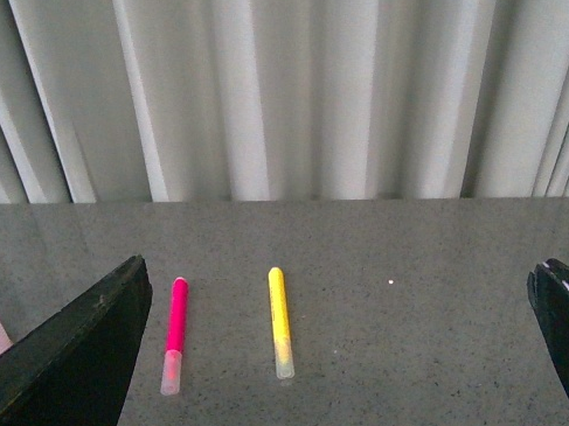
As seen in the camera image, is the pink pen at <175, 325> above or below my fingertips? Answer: In the camera image, the pink pen at <175, 325> is below the fingertips.
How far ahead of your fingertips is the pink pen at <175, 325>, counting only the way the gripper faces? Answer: Approximately 0.234 m.
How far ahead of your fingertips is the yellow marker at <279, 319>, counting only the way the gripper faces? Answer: Approximately 0.243 m.
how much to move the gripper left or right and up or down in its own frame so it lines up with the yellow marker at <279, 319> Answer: Go 0.024 m to the left and 0.286 m down.
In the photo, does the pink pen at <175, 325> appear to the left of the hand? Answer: Yes
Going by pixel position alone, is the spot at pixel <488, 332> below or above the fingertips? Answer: In the picture, the spot at pixel <488, 332> is below the fingertips.
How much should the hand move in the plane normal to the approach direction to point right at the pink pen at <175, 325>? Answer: In the gripper's own frame, pointing the fingers straight at the pink pen at <175, 325> calls for a shift of 0.124 m to the left and 0.285 m down.
